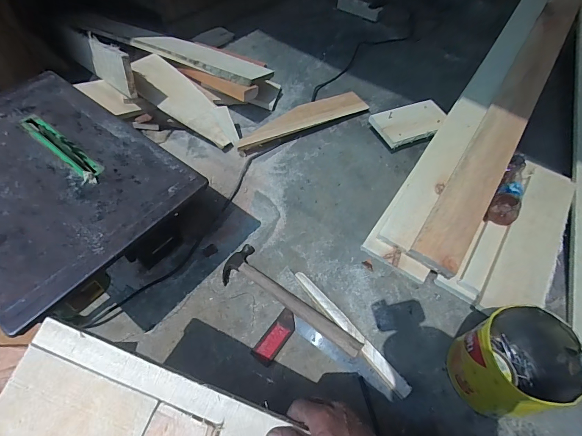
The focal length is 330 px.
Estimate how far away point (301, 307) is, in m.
0.632
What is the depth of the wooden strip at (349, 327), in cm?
64.5
